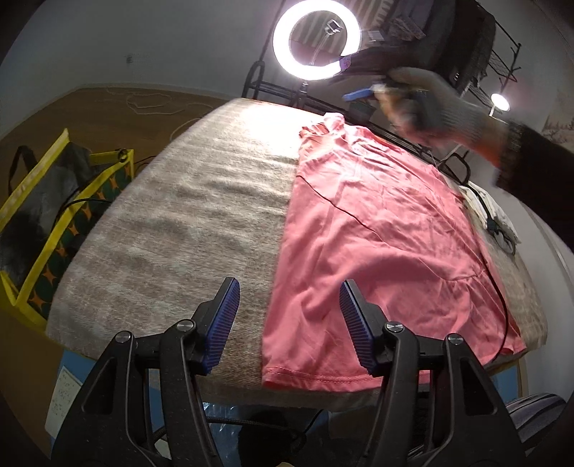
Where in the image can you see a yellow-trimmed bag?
(53, 216)

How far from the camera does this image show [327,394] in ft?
0.389

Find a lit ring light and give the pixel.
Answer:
[316,36]

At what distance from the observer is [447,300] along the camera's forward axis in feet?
0.639

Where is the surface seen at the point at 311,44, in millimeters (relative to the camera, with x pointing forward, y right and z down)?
(401, 60, -454)

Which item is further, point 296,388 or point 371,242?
point 371,242

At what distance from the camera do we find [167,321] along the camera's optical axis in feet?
0.414

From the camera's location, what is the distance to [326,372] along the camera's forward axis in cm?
12.5

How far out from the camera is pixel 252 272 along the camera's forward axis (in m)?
0.173

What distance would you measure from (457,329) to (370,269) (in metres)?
0.130

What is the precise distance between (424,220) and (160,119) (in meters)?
1.180

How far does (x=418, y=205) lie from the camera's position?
1.084ft

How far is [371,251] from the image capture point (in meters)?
0.205

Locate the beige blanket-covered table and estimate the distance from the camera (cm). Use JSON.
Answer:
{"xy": [172, 223], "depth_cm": 18.4}

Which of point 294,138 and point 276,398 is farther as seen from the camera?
point 294,138

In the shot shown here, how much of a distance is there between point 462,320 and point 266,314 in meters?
0.218

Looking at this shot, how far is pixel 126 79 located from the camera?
3.544ft

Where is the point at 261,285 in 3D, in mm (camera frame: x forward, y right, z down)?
(167, -20, 43)

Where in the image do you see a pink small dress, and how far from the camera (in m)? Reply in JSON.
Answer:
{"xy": [377, 230], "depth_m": 0.242}

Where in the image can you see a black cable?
(502, 297)

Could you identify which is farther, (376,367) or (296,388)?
(296,388)

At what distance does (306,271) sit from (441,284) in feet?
0.552
